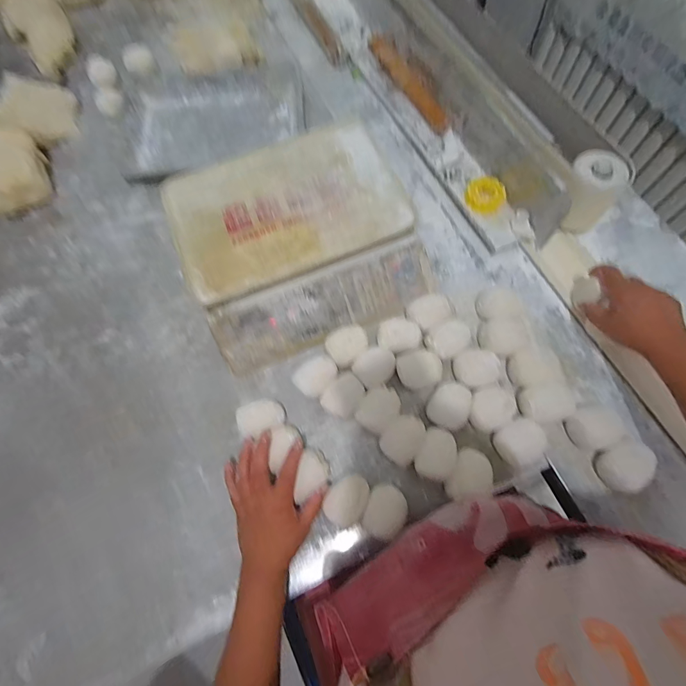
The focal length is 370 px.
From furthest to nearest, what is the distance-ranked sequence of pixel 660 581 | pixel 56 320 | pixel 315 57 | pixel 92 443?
pixel 315 57 → pixel 56 320 → pixel 92 443 → pixel 660 581

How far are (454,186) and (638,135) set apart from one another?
94.4cm

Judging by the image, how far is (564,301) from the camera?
1.882 feet

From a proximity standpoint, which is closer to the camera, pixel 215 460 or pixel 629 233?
pixel 215 460

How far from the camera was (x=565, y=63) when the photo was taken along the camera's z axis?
1.286 metres

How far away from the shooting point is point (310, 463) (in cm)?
47.5

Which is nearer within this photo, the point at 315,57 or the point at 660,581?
the point at 660,581

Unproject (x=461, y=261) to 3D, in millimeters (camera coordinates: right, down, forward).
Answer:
(197, -135, 615)

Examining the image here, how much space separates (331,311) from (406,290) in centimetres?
11.8

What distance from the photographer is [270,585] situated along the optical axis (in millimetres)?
413

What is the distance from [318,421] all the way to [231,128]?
0.621 m

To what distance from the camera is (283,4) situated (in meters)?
0.878

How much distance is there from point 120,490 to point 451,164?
75.3cm

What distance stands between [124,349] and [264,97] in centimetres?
58.6

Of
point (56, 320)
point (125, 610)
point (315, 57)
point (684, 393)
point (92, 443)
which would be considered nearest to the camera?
point (684, 393)

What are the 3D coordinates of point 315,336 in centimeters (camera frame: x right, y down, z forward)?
(-4.1, -0.9, 55.5)

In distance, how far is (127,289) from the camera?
24.94 inches

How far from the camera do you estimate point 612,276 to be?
0.499 metres

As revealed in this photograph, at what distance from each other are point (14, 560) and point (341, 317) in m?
0.548

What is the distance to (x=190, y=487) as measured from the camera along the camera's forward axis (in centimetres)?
51.4

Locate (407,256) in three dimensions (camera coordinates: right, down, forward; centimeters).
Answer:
(9.4, -12.7, 54.3)

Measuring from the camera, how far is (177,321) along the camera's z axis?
0.607 meters

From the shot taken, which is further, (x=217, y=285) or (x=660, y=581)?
(x=217, y=285)
